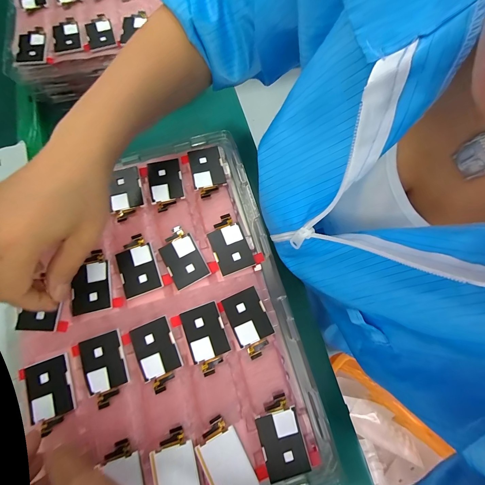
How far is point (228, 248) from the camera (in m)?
0.26
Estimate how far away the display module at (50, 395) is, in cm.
21.9
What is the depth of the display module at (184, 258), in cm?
25.6
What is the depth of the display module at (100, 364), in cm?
22.5
